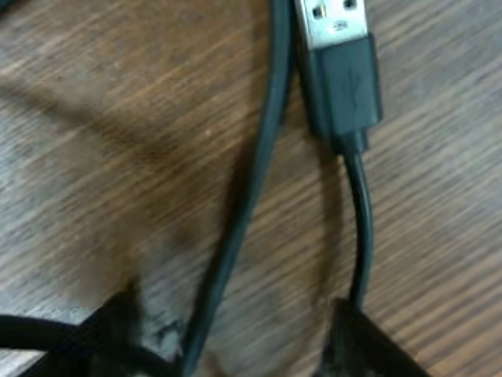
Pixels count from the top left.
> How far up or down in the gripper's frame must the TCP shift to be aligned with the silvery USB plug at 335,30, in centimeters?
The gripper should go 5.6 cm up.
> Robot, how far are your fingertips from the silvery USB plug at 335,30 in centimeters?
Around 6.1 cm, I'd say.
